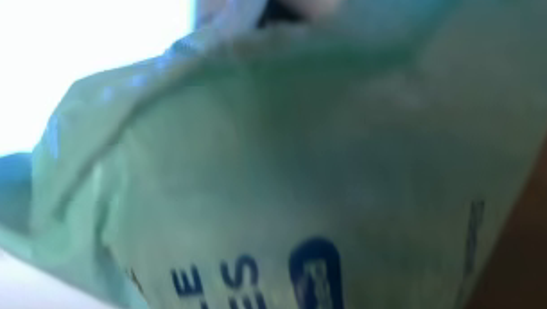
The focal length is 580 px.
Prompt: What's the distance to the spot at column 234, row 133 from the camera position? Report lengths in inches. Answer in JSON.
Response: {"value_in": 2.6}

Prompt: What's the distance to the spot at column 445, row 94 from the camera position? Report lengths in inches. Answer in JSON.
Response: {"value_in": 2.9}

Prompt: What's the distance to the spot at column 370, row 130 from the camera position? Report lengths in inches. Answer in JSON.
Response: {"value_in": 2.7}

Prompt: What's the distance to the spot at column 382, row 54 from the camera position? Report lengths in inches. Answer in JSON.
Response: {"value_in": 2.8}

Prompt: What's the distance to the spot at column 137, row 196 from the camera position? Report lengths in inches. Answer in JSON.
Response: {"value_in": 2.7}

